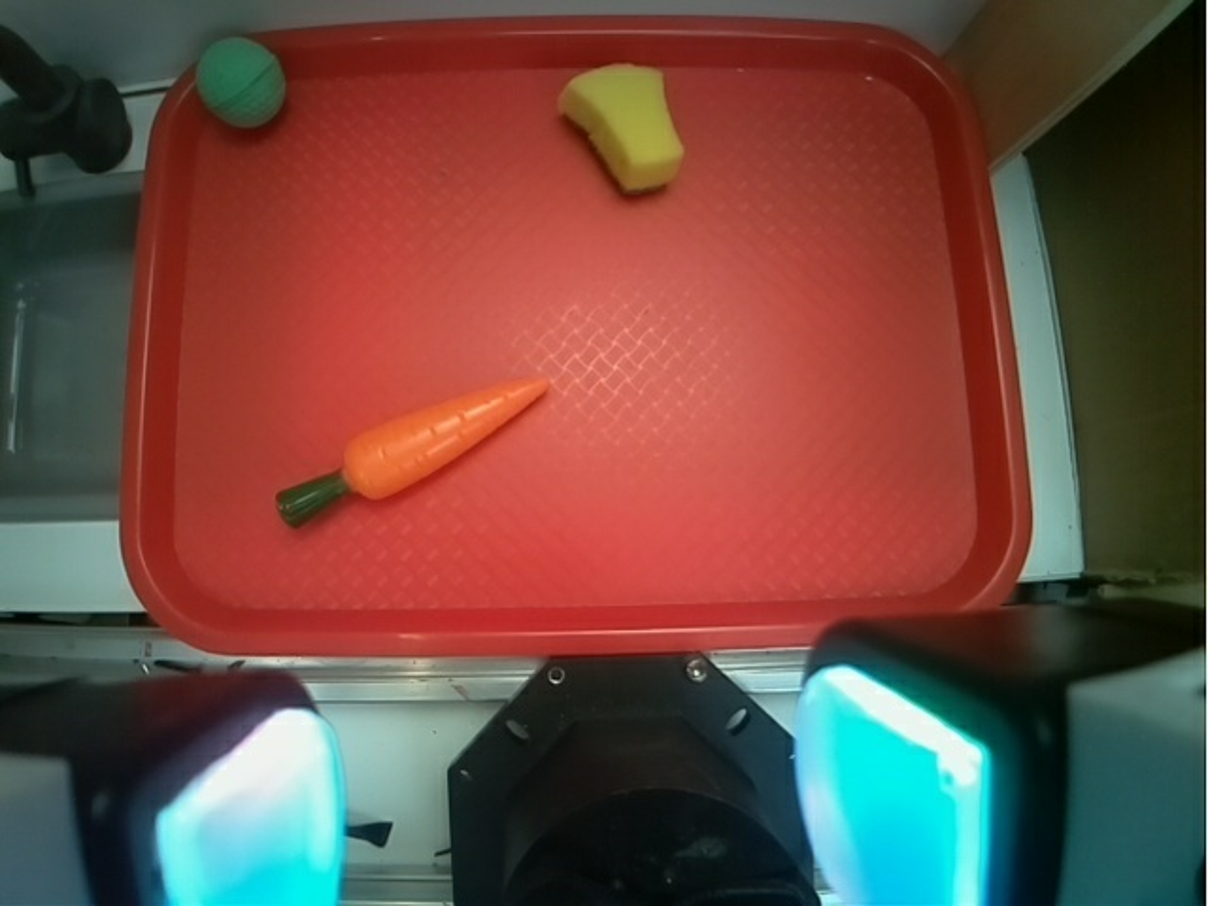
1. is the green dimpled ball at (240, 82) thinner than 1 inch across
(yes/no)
no
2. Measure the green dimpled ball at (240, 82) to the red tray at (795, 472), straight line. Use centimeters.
32.1 centimeters
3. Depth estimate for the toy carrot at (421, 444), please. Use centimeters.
27.4 centimeters
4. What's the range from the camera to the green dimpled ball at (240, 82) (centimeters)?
27.7 centimeters
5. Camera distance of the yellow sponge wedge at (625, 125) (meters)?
0.286 meters
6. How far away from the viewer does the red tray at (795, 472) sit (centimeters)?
29.5 centimeters
